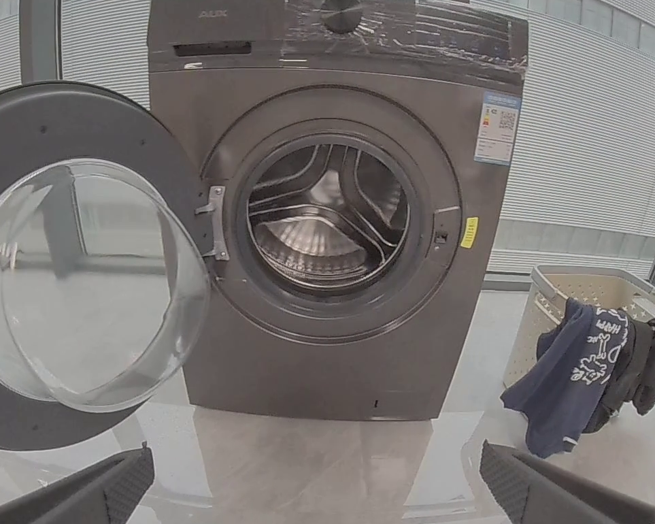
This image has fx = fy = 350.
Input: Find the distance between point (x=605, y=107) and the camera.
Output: ~1.234 m.
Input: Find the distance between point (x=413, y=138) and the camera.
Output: ~0.528 m.
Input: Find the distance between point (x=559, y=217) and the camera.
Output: ~1.433 m.
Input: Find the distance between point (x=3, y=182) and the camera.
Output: ~0.255 m.
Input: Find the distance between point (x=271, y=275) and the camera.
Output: ~0.664 m.
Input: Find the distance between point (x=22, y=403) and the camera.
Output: ~0.301 m.
